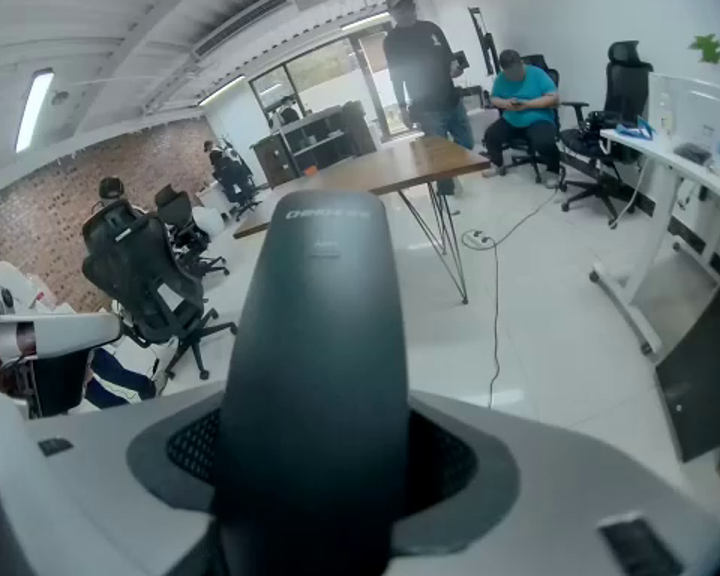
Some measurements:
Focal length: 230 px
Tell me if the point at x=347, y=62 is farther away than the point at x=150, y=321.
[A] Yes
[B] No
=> [A]
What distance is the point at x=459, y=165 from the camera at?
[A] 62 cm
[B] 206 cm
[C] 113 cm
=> [A]
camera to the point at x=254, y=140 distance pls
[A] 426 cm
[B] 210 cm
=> [A]
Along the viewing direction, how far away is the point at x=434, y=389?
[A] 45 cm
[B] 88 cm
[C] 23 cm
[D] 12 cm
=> [B]
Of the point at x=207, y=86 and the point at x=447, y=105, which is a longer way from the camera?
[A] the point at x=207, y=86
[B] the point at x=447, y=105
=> [A]
